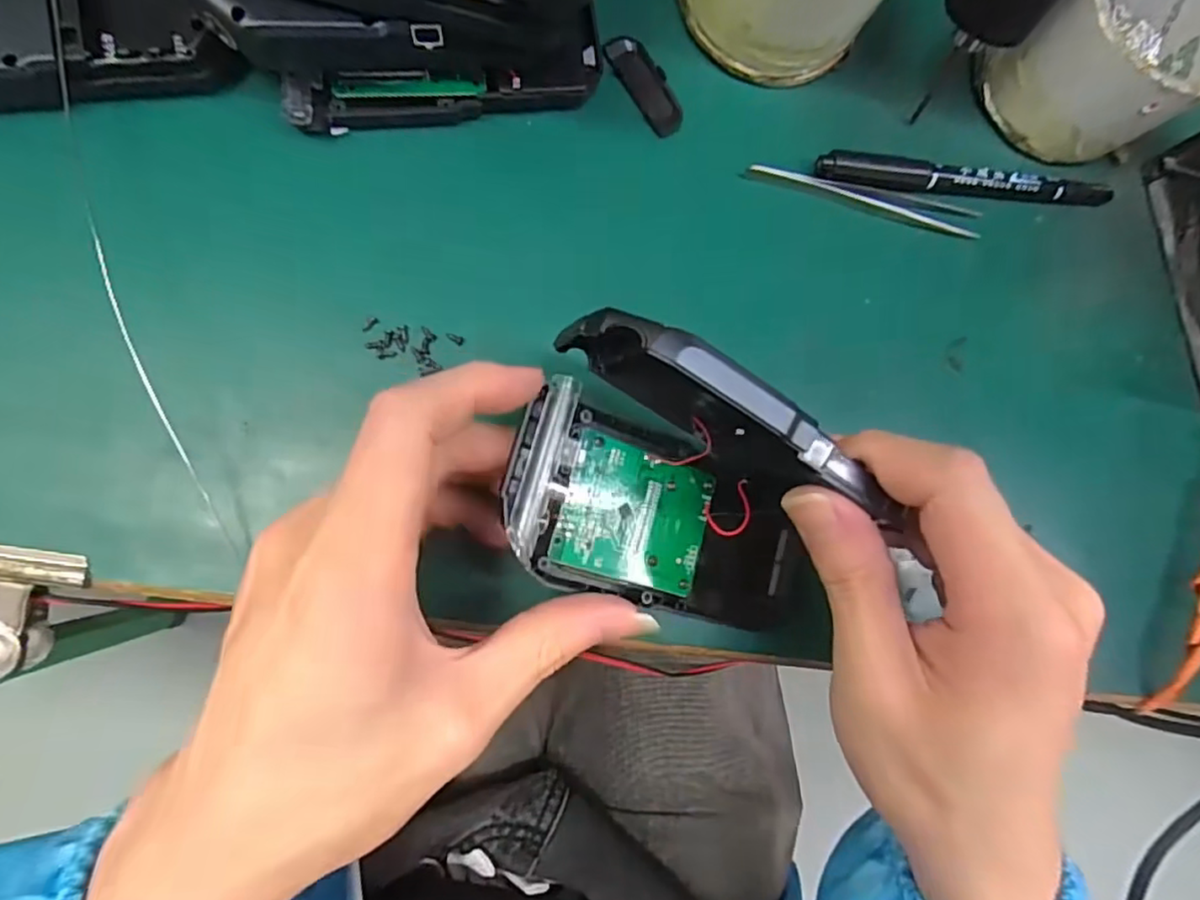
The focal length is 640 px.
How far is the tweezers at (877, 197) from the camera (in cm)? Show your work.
Edges: (751, 164), (979, 235)
True size across the view ≈ 10.0 cm
Apparent size = √((979 - 751)² + (235 - 164)²) = 239 px
Depth = focal length · true size / apparent size = 640 · 10.0 / 239 = 26.8 cm
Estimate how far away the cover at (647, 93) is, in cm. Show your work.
Edges: (614, 37), (677, 130)
True size across the view ≈ 4.6 cm
Apparent size = √((677 - 614)² + (130 - 37)²) = 112 px
Depth = focal length · true size / apparent size = 640 · 4.6 / 112 = 26.3 cm
